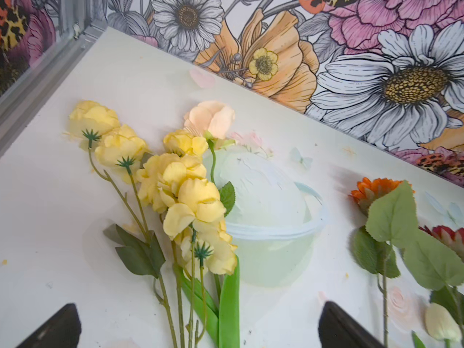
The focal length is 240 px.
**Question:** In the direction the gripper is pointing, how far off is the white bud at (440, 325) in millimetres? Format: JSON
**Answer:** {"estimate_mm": 141}

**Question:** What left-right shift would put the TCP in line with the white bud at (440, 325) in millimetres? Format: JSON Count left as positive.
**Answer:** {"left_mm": -311}

